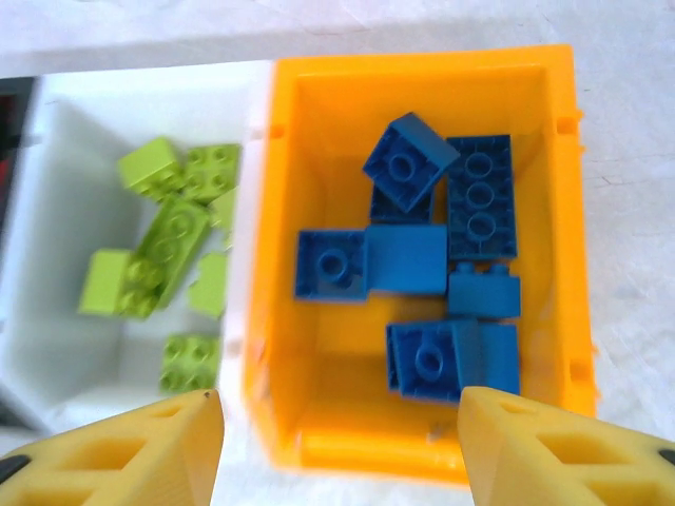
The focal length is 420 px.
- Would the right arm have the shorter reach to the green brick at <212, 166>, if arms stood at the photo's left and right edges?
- No
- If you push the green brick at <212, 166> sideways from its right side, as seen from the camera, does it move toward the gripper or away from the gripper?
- Away from the gripper
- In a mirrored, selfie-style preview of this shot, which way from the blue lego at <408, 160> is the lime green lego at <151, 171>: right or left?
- Right
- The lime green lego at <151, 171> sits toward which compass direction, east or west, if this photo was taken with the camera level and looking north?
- West
